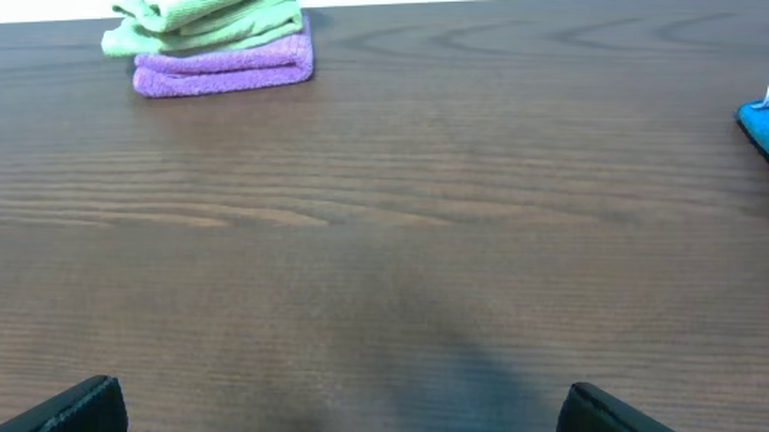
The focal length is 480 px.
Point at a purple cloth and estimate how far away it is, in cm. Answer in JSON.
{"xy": [273, 64], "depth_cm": 40.4}
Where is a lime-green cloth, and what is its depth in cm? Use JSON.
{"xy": [169, 6], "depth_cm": 35.8}
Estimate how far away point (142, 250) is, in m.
0.28
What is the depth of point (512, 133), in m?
0.34
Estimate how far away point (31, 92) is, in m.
0.44
